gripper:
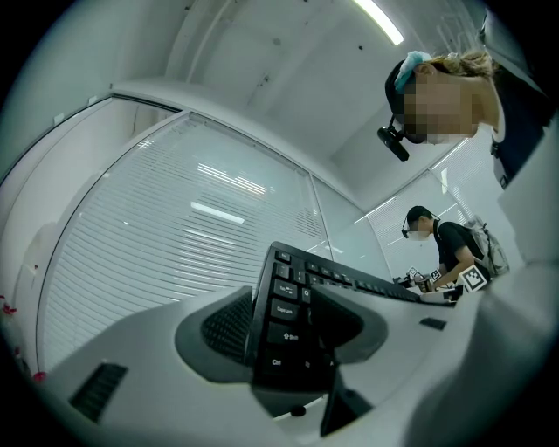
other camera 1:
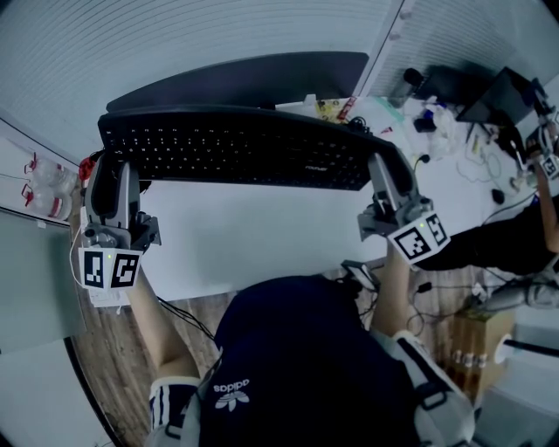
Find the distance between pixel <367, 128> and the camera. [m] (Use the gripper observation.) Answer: Around 1.82 m
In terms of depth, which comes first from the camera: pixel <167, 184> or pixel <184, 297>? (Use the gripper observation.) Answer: Pixel <184, 297>
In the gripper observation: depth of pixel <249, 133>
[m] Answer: Around 1.00 m
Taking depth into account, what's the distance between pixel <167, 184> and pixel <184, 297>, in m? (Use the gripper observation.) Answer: Around 0.44 m
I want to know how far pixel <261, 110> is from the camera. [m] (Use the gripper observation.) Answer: Around 1.63 m
